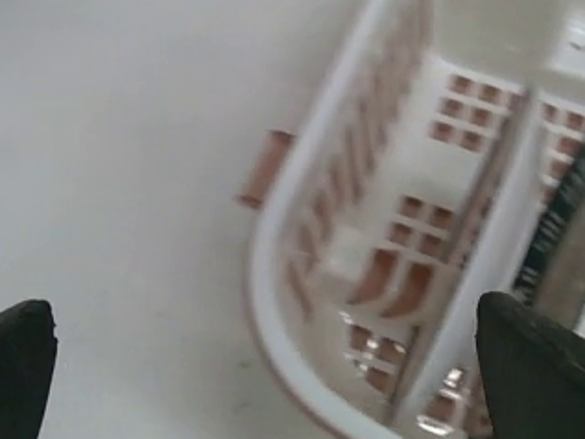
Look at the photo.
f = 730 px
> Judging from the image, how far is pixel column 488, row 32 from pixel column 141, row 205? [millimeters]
Approx. 281 millimetres
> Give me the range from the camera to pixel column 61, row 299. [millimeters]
Approx. 519 millimetres
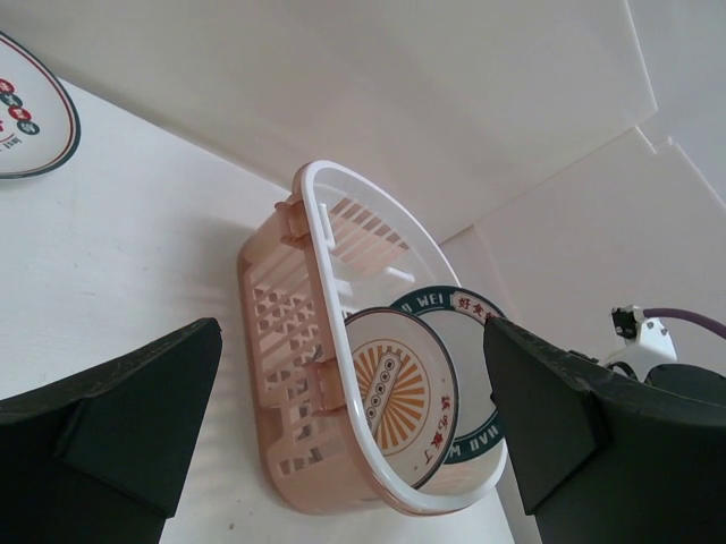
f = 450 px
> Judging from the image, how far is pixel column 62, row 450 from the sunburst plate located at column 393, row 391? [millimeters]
Approx. 413 millimetres
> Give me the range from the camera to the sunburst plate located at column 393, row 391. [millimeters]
Approx. 468 millimetres
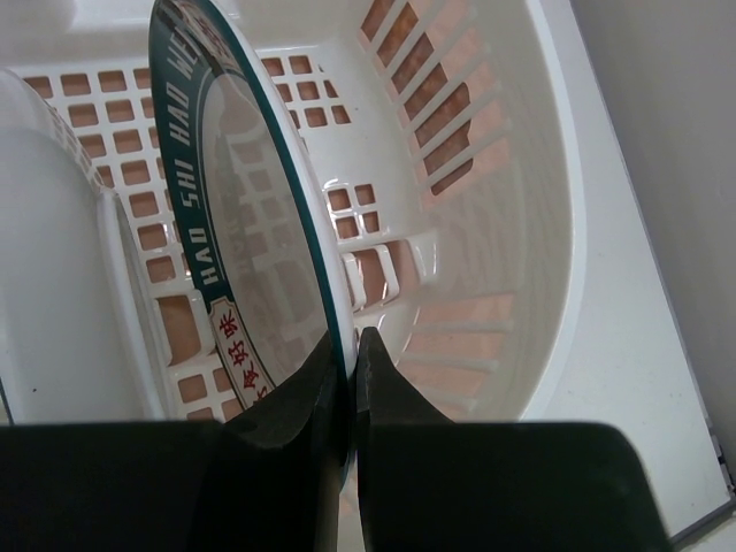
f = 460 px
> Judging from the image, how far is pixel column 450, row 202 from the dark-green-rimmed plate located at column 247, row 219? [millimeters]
Approx. 146 millimetres
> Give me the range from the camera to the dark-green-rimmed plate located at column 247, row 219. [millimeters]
Approx. 202 millimetres
